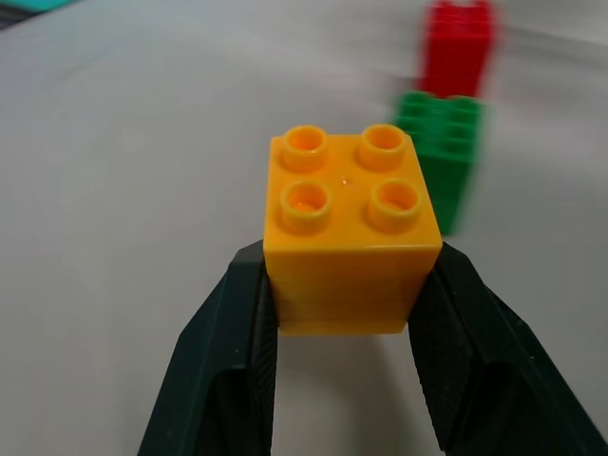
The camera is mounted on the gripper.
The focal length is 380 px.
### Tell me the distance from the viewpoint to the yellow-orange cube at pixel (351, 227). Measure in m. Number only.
0.072

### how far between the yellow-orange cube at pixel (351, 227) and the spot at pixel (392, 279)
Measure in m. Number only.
0.014

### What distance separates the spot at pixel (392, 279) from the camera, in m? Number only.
0.075

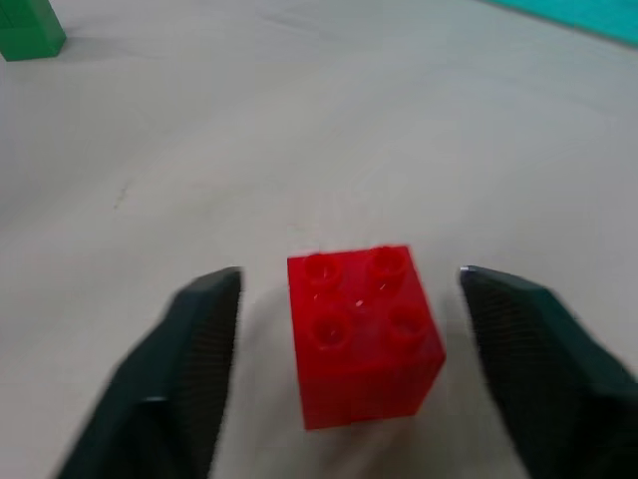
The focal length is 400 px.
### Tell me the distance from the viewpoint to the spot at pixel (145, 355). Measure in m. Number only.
0.063

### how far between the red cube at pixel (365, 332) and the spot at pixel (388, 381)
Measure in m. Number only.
0.014

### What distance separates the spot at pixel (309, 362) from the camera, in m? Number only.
0.080

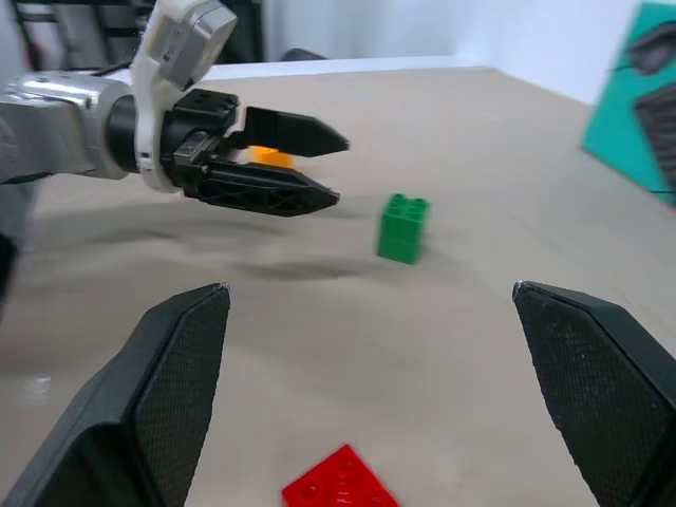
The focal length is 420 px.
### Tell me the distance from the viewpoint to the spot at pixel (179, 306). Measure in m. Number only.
0.078

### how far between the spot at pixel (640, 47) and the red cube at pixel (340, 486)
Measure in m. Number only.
0.521

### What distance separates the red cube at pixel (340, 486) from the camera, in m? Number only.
0.159

